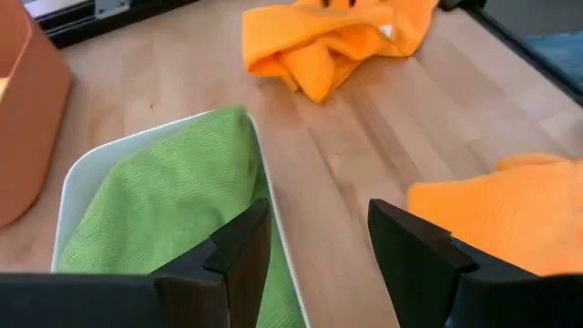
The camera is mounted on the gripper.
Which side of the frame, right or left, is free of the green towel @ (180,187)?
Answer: Right.
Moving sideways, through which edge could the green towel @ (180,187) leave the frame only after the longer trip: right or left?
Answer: Right.
